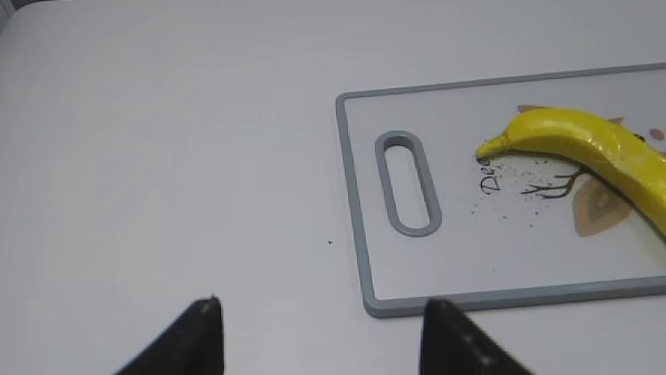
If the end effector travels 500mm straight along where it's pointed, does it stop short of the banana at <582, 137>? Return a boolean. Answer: false
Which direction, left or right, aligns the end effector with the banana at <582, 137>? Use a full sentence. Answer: With the gripper as reference, the banana at <582, 137> sits to the right.
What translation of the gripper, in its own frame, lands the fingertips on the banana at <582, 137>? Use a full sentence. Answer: Using the gripper's own axes, the move from the fingertips to the banana at <582, 137> is 203mm right, 34mm down and 311mm forward.
